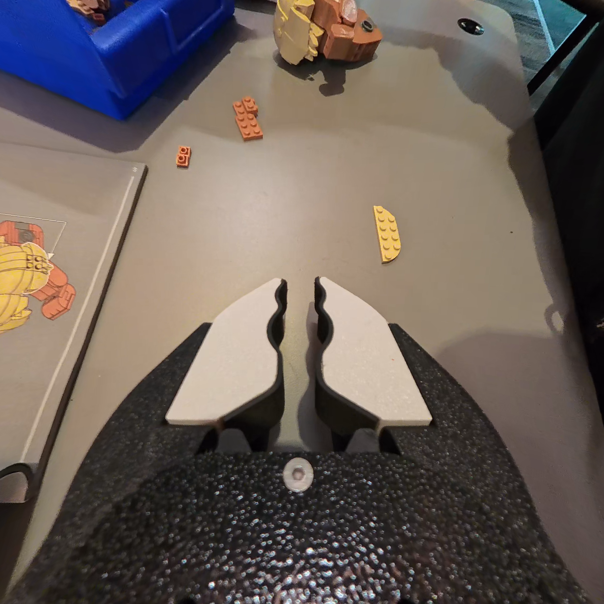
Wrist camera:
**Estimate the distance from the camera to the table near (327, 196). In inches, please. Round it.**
Close to 8 inches.

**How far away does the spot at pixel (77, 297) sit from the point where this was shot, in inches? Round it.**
Close to 6 inches.

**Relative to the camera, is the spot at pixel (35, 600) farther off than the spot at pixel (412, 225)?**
Nope.

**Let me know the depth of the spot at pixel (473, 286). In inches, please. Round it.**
Its depth is about 7 inches.

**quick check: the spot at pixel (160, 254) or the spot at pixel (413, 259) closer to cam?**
The spot at pixel (160, 254), by the look of it.

